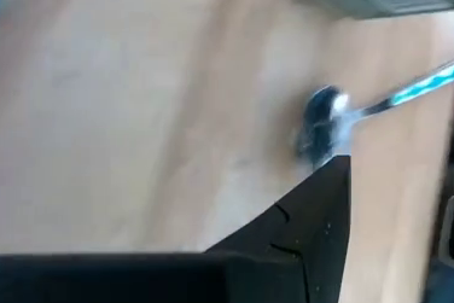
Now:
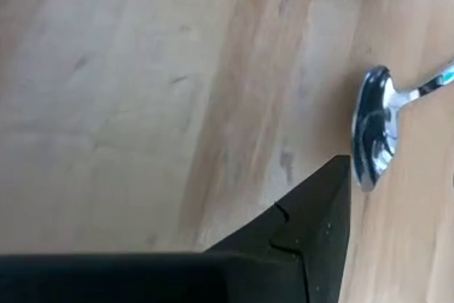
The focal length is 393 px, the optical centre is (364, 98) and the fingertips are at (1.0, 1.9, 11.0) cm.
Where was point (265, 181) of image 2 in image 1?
[222, 184]
